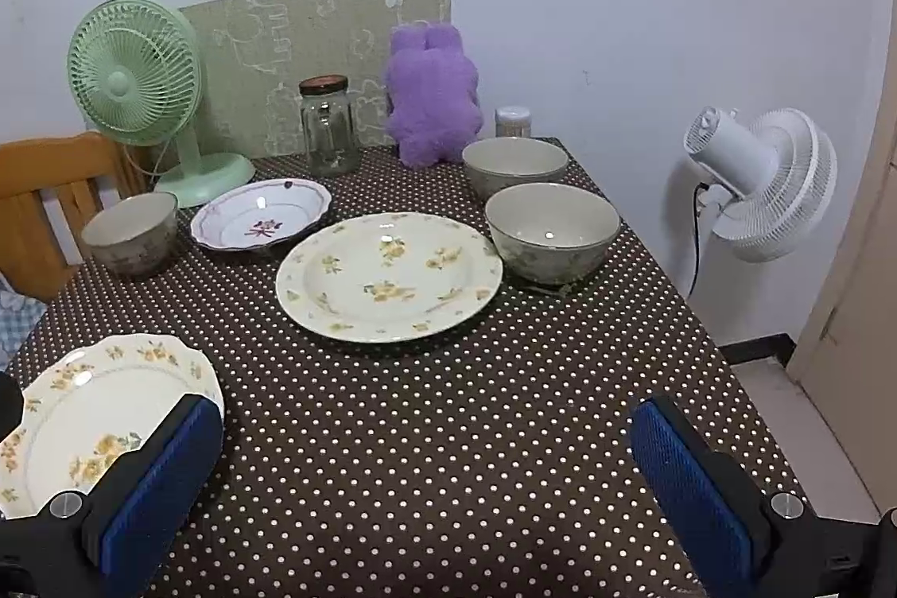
Which direction, right or left, gets the white fan @ (x=772, y=171) over to the green desk fan @ (x=132, y=52)?
Left
In terms of the image's left and right, which way does the green desk fan @ (x=132, y=52) go to reach the purple plush toy @ (x=432, y=81)?
Right
quick one: does the green desk fan @ (x=132, y=52) move right or left to get to the white plate @ (x=383, y=275)?
Right
Is the purple plush toy @ (x=432, y=81) too wide for the jaws at an opening of 7.7 centimeters? Answer yes or no.
Yes
Moving the purple plush toy @ (x=432, y=81) toward the white plate @ (x=383, y=275): up or down, as seen in the picture?
Down
Tell me if the white fan @ (x=772, y=171) is up or down from the green desk fan @ (x=132, y=52) in this photo.
Down
